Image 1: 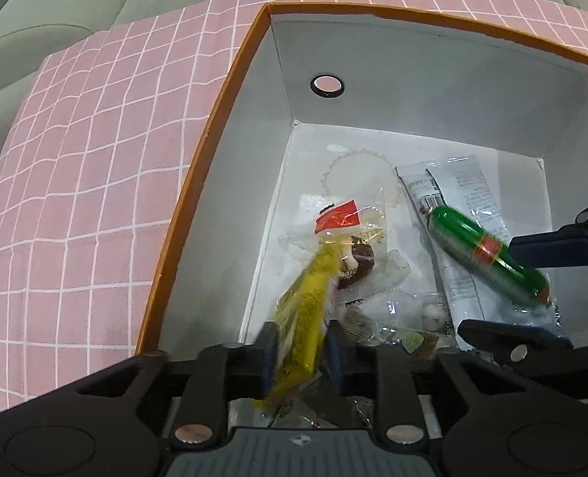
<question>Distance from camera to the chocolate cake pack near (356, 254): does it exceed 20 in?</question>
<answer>No.</answer>
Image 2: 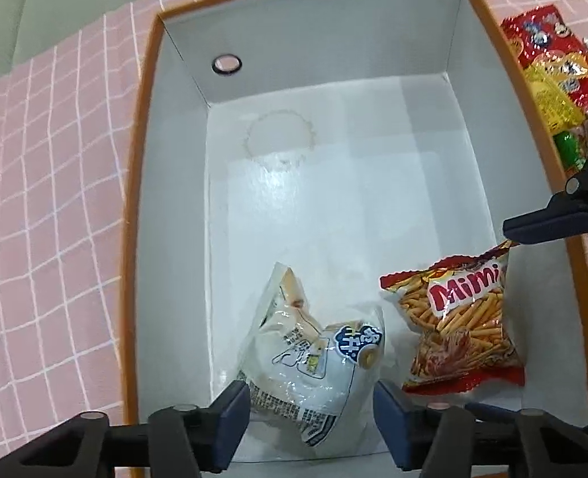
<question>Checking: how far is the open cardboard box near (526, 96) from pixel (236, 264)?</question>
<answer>8.6 in.</answer>
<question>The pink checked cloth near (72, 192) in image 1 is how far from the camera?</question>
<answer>11.2 in.</answer>
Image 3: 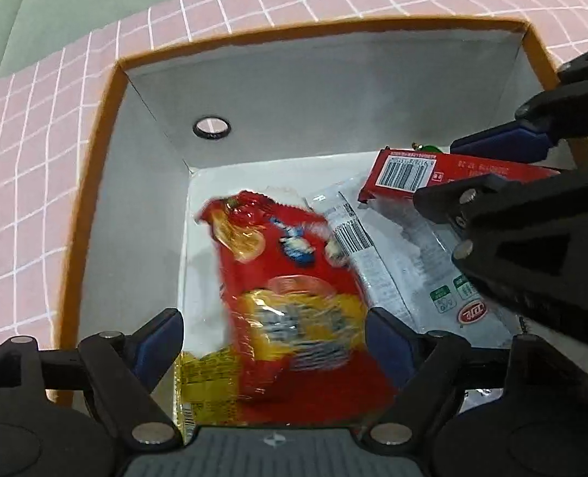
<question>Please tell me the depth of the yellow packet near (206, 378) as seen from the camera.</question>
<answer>7.4 in.</answer>
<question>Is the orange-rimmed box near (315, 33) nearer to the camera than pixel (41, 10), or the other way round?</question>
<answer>The orange-rimmed box near (315, 33).</answer>
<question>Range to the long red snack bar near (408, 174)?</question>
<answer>7.0 in.</answer>
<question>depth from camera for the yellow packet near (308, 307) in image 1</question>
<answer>5.1 in.</answer>
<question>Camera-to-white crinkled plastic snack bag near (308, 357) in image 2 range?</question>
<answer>8.4 in.</answer>
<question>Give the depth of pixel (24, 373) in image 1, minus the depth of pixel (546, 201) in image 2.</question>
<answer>1.6 in.</answer>
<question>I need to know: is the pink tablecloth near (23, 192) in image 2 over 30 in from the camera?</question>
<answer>No.</answer>
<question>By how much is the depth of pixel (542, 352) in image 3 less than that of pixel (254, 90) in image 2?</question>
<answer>10.3 in.</answer>
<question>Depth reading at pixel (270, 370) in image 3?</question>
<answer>6.9 in.</answer>
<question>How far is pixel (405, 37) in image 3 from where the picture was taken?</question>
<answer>6.8 in.</answer>
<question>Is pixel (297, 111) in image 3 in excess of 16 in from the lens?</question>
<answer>No.</answer>
